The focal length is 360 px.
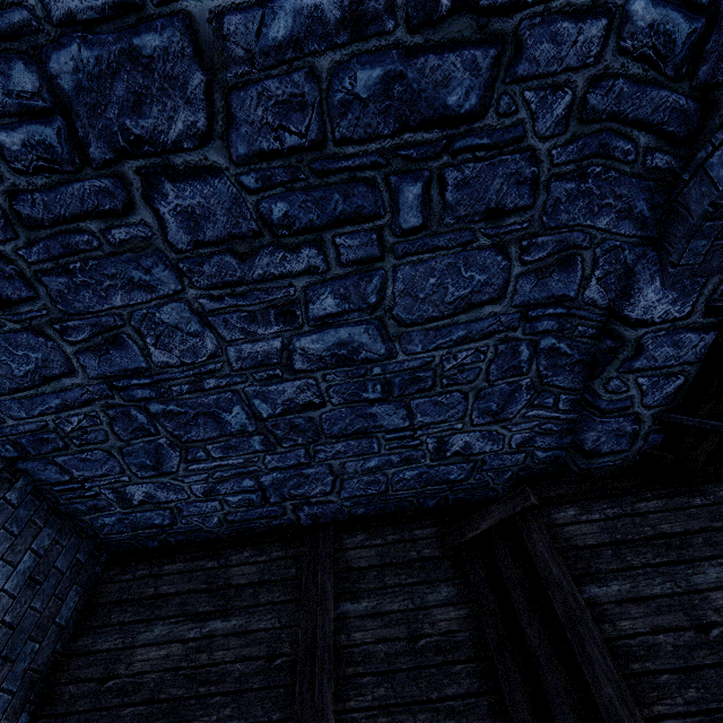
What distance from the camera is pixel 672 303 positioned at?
2.68 meters

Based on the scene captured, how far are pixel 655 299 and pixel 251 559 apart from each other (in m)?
4.71

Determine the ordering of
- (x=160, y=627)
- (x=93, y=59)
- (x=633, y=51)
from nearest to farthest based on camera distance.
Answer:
(x=93, y=59)
(x=633, y=51)
(x=160, y=627)

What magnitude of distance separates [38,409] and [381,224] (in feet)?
10.8

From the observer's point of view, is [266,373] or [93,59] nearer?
[93,59]

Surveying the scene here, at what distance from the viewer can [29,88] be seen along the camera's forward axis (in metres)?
1.91

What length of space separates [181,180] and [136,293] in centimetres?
90

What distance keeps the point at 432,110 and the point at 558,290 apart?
5.30 feet

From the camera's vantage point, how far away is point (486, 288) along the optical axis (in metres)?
2.76

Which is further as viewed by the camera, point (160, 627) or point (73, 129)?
point (160, 627)

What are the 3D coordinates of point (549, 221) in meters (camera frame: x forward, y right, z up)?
(2.50, 1.30, 0.96)

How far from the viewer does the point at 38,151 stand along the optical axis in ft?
6.79

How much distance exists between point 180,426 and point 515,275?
3173 mm

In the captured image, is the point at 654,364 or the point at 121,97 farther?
the point at 654,364

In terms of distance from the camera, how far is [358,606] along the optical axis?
12.1 ft

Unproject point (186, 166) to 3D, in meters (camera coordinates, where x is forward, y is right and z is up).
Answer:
(2.16, -1.04, 1.16)

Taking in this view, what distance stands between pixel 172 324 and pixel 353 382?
1.51 m

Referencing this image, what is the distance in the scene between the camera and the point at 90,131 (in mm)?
2031

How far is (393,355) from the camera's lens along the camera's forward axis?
3059mm

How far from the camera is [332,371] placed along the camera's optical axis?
122 inches

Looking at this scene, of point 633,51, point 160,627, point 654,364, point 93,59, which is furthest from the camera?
point 160,627

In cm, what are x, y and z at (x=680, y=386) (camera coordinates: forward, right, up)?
(319, 282, -22)

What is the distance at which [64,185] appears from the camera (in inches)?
85.7
